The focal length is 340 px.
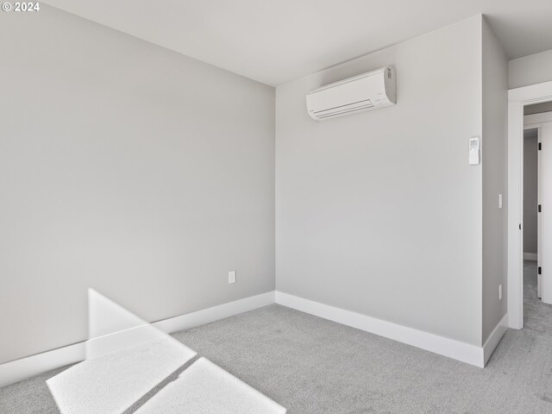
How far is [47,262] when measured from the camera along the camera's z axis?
225 cm

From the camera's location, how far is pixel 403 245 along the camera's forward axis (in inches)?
110

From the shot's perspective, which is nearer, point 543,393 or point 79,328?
point 543,393

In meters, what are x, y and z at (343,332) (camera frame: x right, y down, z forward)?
(0.59, 1.10, 2.94)

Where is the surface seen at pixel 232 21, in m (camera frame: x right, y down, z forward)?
(-0.31, -1.33, 2.40)

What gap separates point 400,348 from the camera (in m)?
2.62

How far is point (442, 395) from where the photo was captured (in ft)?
6.48

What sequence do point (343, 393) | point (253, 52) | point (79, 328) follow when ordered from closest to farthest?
point (343, 393), point (79, 328), point (253, 52)

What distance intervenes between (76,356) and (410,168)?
9.45 feet

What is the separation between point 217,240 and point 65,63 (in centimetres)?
185

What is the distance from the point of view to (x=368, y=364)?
7.74 ft

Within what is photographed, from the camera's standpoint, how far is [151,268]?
2785mm

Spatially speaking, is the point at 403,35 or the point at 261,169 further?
the point at 261,169

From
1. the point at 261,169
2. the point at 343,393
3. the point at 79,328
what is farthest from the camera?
the point at 261,169

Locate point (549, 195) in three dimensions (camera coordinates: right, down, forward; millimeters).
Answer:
(3166, -135, 3873)

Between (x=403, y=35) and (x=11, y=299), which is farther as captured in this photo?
(x=403, y=35)

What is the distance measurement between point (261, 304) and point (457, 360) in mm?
1911

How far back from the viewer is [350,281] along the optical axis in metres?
3.14

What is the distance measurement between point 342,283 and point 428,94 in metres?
1.80

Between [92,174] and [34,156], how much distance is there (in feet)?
1.19

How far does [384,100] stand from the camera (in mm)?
2736

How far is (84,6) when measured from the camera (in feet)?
7.33

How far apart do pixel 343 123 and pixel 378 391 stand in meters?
2.23
